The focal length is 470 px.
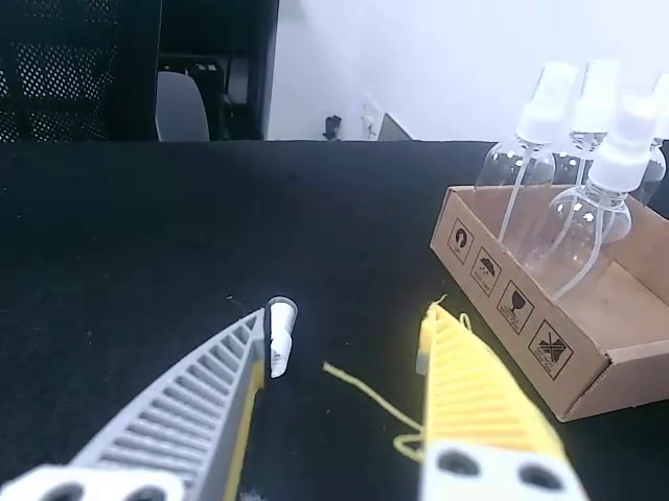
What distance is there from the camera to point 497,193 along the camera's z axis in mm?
327

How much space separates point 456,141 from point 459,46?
2.530ft

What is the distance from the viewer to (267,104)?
1999 mm

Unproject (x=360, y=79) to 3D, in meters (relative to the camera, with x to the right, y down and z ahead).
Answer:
(0.141, -0.623, 1.795)

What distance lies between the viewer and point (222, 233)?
0.35 meters

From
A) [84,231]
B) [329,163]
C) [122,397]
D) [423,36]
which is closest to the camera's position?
[122,397]

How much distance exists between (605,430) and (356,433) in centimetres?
13.5

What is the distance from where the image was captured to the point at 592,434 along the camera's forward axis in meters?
0.25

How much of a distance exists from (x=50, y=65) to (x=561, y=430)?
0.58 meters

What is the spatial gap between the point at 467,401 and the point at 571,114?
249mm

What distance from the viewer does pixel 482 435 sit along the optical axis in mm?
86

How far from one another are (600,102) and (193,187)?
0.959 feet

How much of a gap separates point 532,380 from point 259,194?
242 millimetres

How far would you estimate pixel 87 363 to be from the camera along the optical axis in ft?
0.80

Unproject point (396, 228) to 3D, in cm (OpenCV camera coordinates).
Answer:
(5.9, -1.4, 38.2)

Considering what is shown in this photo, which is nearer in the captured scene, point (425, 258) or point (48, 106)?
point (425, 258)

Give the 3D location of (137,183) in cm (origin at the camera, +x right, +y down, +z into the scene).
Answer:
(-14.9, -5.0, 38.3)

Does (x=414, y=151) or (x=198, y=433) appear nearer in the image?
(x=198, y=433)

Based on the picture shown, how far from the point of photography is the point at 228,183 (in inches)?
15.83

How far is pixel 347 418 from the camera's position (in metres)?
0.24

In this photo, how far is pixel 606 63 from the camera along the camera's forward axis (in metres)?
0.27

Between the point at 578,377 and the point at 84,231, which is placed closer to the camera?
the point at 578,377

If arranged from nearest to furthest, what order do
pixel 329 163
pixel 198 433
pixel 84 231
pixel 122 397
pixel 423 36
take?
pixel 198 433
pixel 122 397
pixel 84 231
pixel 329 163
pixel 423 36
